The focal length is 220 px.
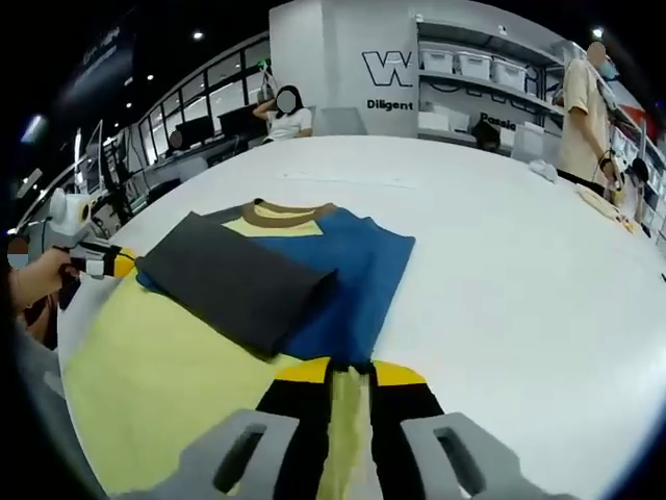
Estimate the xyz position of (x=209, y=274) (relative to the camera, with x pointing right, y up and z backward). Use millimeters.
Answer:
(-137, -14, -191)

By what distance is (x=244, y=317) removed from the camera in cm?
15.1

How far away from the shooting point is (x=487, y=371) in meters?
0.108

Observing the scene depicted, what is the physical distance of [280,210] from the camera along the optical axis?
292 millimetres

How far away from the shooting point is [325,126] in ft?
5.323

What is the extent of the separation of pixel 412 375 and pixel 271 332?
0.316ft

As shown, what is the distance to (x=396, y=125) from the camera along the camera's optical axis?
2.095 meters

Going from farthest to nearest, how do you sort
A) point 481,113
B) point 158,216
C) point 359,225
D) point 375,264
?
point 481,113 → point 158,216 → point 359,225 → point 375,264

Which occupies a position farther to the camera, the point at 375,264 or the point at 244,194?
the point at 244,194

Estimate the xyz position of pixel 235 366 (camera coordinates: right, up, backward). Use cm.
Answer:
(-7.4, -7.2, -12.3)

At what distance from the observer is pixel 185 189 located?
509 mm

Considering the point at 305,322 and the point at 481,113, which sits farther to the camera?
the point at 481,113

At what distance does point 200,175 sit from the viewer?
0.616 metres

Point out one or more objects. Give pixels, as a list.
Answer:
- template (156,365)

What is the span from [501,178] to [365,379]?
0.542 m

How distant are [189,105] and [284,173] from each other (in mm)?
4866

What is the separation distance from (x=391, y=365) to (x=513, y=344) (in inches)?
4.11

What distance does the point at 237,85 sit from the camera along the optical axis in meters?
2.490
